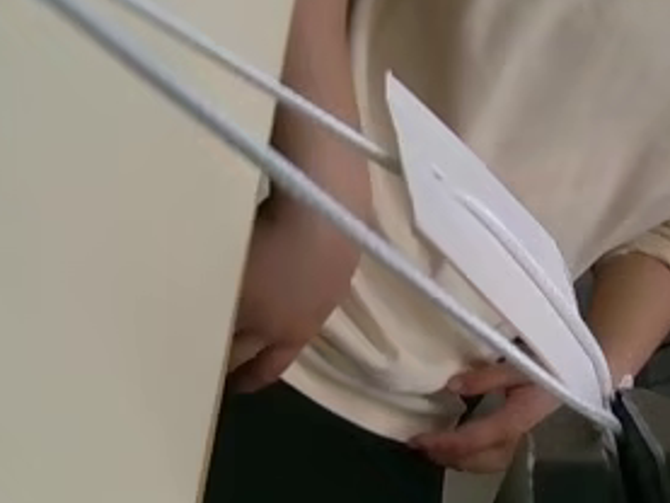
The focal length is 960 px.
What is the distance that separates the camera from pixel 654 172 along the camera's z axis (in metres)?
0.679

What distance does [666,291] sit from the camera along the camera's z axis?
0.764 m

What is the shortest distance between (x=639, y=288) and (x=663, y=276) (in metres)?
0.024

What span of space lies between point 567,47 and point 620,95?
5.3 cm

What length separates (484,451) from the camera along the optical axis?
744 millimetres

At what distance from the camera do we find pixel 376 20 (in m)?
0.684

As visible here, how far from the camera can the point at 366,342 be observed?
2.293 feet

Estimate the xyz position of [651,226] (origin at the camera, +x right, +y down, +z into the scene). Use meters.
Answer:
(0.249, -0.021, 0.730)

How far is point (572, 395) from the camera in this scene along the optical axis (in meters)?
0.089

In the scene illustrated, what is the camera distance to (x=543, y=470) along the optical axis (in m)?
0.074

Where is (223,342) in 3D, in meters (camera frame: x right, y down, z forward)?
(-0.026, 0.022, 0.235)

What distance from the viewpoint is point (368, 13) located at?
67.8 centimetres

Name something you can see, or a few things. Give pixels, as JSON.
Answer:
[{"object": "white paper tag", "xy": [482, 238]}]
